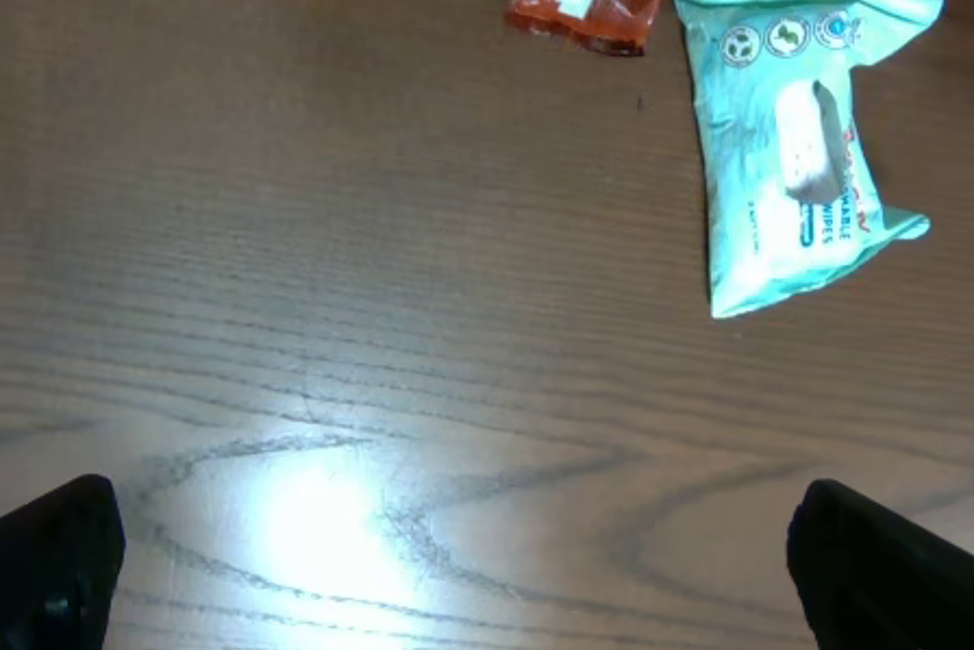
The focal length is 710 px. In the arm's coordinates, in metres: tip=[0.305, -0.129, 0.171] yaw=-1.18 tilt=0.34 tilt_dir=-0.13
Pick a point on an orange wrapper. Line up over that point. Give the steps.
Orange wrapper: pixel (588, 1)
Spot straight below the gripper: (368, 280)
Gap right in the picture: about 0.068 m
Gap up in the picture: about 0.097 m
Picture right, in the arm's axes = (cos(yaw), sin(yaw)) = (cos(-1.18), sin(-1.18)) = (0.381, -0.925)
Picture up, in the arm's axes = (-sin(yaw), cos(yaw)) = (0.925, 0.381)
Move = gap right * picture right + gap up * picture up = 0.068 * (0.381, -0.925) + 0.097 * (0.925, 0.381) = (0.116, -0.026) m
Target = tip + move = (0.305, -0.129) + (0.116, -0.026) = (0.421, -0.155) m
Distance to move = sqrt(0.116^2 + (-0.026)^2) = 0.119 m
Already lined up (within 0.02 m)? 0.119 >= 0.02, so no
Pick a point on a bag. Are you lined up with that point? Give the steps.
Bag: pixel (801, 225)
Spot straight below the gripper: (368, 280)
Gap right in the picture: about 0.158 m
Gap up in the picture: about 0.025 m
Picture right, in the arm's axes = (cos(yaw), sin(yaw)) = (cos(-1.18), sin(-1.18)) = (0.381, -0.925)
Picture up, in the arm's axes = (-sin(yaw), cos(yaw)) = (0.925, 0.381)
Move = gap right * picture right + gap up * picture up = 0.158 * (0.381, -0.925) + 0.025 * (0.925, 0.381) = (0.083, -0.137) m
Target = tip + move = (0.305, -0.129) + (0.083, -0.137) = (0.388, -0.266) m
Distance to move = sqrt(0.083^2 + (-0.137)^2) = 0.160 m
Lined up (within 0.02 m)? 0.160 >= 0.02, so no
